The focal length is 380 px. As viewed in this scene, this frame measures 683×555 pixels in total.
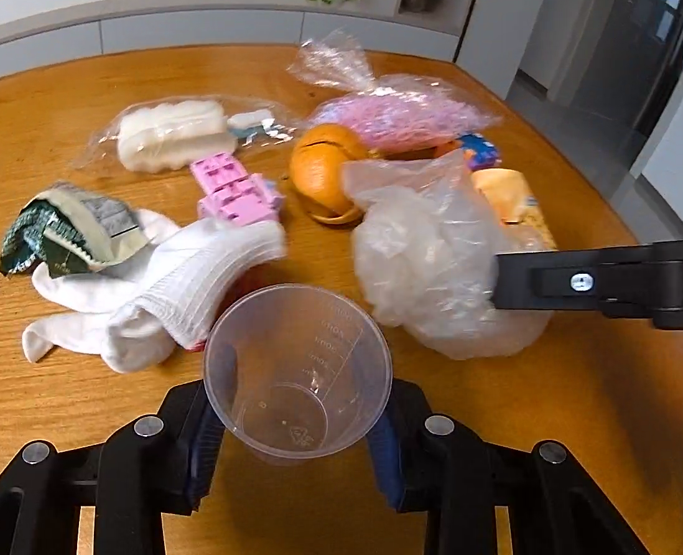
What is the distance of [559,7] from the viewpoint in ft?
6.112

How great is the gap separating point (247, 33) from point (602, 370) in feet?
4.074

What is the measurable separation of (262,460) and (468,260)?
11.6 centimetres

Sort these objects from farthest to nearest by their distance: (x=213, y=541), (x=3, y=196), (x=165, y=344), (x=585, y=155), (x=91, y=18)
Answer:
(x=585, y=155), (x=91, y=18), (x=3, y=196), (x=165, y=344), (x=213, y=541)

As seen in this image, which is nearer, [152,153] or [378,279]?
[378,279]

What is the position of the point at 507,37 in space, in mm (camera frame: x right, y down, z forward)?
(738, -997, 1293)

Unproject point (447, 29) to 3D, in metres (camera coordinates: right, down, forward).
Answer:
(0.438, -0.942, 1.223)

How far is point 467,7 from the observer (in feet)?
3.830

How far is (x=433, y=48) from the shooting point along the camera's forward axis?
4.157ft

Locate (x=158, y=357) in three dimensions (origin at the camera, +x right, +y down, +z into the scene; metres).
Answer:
(-0.081, 0.036, 0.156)

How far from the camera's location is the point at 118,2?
0.879m

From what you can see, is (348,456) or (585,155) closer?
(348,456)

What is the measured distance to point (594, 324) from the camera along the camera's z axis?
0.825ft

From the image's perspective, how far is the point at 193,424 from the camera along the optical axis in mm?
79

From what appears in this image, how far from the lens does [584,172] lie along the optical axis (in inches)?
61.70

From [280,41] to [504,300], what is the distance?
1.252m

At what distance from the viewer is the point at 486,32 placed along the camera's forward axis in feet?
4.124

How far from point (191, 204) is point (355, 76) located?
173 millimetres

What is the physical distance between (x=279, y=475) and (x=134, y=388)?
0.253ft

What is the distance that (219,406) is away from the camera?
8.0cm

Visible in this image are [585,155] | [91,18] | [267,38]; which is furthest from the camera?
[585,155]

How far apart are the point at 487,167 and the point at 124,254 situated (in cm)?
27.0

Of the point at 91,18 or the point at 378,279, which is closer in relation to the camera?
the point at 378,279
